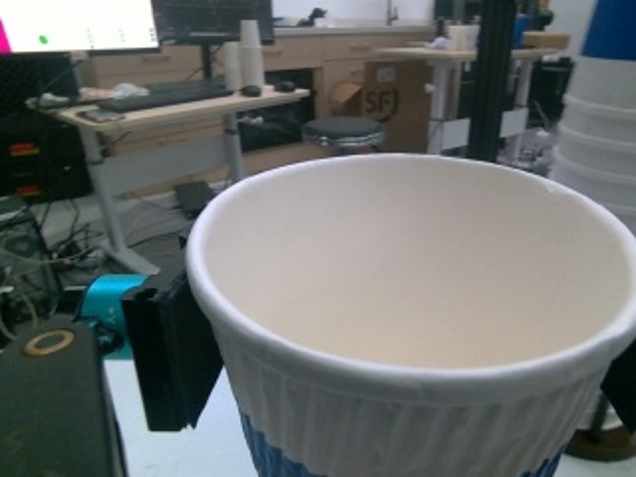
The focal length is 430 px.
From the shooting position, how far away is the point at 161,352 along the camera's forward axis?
73mm

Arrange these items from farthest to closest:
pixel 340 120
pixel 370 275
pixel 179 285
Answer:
1. pixel 340 120
2. pixel 370 275
3. pixel 179 285

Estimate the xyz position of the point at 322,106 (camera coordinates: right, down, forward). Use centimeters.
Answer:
(3.8, -88.5, 289.4)

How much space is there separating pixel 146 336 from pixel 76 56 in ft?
5.59

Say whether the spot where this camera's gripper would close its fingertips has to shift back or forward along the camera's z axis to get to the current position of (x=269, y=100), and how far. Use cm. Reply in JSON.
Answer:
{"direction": "forward", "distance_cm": 145.9}

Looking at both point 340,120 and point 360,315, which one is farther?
point 340,120

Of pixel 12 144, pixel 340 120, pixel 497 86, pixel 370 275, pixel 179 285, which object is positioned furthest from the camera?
pixel 12 144

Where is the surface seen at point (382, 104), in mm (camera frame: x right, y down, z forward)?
(401, -826, 2629)

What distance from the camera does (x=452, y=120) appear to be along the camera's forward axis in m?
2.31

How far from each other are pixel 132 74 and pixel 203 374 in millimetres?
2518

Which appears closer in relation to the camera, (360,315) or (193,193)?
(360,315)

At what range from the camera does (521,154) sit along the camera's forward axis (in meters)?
2.74

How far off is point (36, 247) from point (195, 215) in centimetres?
80.8

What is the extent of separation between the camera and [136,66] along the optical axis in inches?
89.18

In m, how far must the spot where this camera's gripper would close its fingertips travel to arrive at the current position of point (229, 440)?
0.23

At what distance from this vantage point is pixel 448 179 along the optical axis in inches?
3.68

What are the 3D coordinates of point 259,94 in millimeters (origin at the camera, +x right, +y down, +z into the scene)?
(-209, -523, 1586)

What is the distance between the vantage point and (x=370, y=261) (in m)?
0.10

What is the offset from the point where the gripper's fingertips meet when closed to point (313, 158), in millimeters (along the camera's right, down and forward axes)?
(-48, -563, 2883)

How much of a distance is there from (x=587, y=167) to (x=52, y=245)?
85.37 inches

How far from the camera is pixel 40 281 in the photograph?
1460 mm

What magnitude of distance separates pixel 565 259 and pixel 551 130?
3971 mm

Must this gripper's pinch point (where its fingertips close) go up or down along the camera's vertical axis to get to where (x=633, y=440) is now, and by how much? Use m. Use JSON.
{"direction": "down", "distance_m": 0.117}

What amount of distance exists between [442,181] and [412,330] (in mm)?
38

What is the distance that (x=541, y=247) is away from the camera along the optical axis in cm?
8.0

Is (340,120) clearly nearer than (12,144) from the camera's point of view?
Yes

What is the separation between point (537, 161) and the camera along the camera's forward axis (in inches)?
101.77
